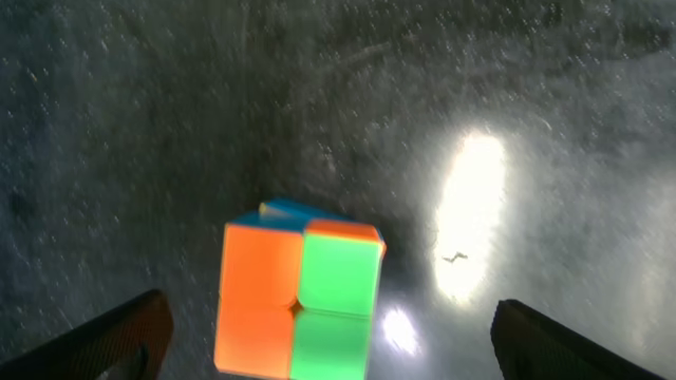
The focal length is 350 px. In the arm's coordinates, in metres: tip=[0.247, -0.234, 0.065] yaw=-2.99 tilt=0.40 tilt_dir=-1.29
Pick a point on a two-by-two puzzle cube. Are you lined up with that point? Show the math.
Two-by-two puzzle cube: at (299, 306)
Where the gripper would land: (339, 286)
Error right in the picture ≈ -0.013 m
Error up in the picture ≈ -0.008 m
Picture right, in the arm's axes = (cos(yaw), sin(yaw)) = (cos(-2.99), sin(-2.99)) = (-0.989, -0.151)
Picture up, in the arm's axes = (-sin(yaw), cos(yaw)) = (0.151, -0.989)
Move = error right × picture right + error up × picture up = -0.013 × (-0.989, -0.151) + (-0.008) × (0.151, -0.989) = (0.012, 0.010) m
Goal = tip + move = (0.247, -0.234) + (0.012, 0.010) = (0.259, -0.224) m
Length of the move = √(0.012² + 0.010²) = 0.016 m
Lined up (within 0.02 m)? 0.016 < 0.02, so yes
